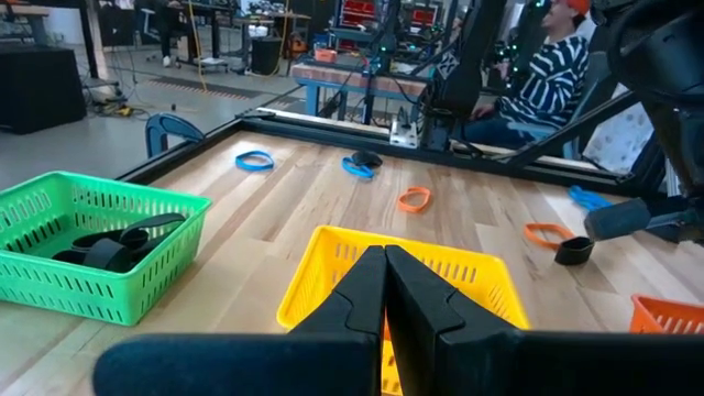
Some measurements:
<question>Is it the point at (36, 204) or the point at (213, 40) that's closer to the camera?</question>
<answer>point at (36, 204)</answer>
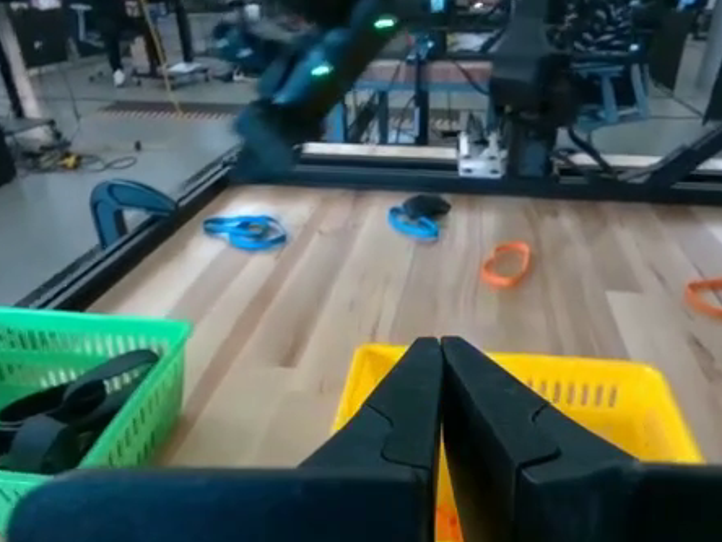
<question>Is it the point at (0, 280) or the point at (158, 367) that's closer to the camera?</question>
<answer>point at (158, 367)</answer>
